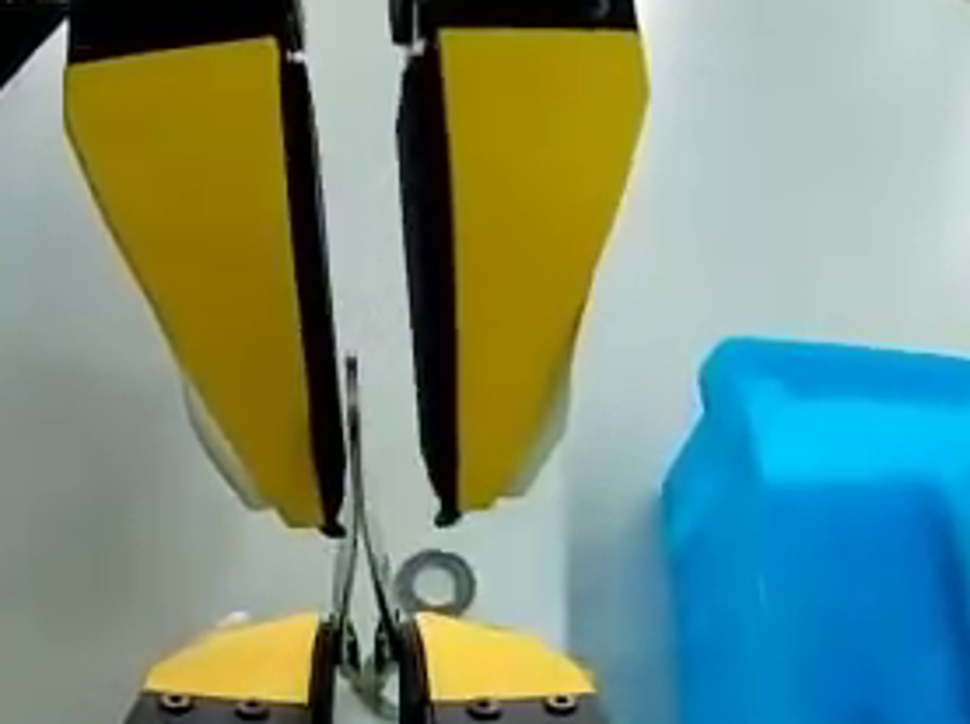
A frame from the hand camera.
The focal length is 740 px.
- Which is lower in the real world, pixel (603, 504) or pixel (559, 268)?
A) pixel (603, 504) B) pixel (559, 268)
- A)
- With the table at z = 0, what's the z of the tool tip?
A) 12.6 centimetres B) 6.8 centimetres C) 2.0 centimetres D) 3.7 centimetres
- D)
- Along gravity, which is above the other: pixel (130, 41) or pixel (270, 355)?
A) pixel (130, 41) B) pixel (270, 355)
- A)
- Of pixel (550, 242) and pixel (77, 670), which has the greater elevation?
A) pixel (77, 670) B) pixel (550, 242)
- B)
